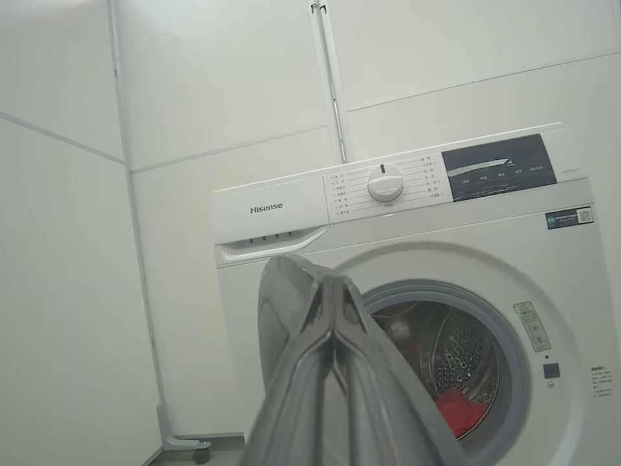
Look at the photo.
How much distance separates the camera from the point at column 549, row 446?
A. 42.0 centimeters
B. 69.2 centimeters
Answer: A. 42.0 centimeters
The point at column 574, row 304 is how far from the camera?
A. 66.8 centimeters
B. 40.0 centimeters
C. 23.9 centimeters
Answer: B. 40.0 centimeters
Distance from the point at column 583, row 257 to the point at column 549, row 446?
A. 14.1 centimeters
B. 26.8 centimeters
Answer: B. 26.8 centimeters
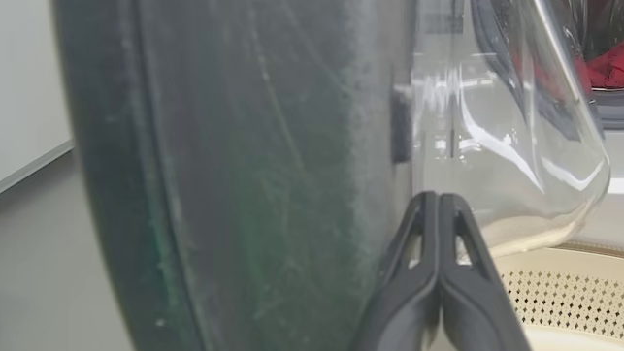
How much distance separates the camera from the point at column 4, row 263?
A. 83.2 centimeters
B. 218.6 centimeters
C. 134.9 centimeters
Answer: A. 83.2 centimeters
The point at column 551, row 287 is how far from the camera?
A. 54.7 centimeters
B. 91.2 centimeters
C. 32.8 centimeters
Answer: A. 54.7 centimeters
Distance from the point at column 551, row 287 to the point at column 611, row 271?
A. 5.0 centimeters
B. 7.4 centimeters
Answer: B. 7.4 centimeters
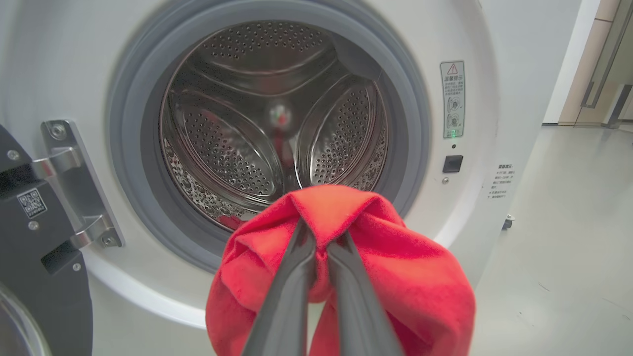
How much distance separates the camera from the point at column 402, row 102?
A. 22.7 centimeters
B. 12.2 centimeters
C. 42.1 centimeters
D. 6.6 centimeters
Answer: A. 22.7 centimeters
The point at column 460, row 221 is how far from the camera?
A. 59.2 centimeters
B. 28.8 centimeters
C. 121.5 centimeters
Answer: B. 28.8 centimeters
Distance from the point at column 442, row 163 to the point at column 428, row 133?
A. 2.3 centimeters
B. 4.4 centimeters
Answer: B. 4.4 centimeters
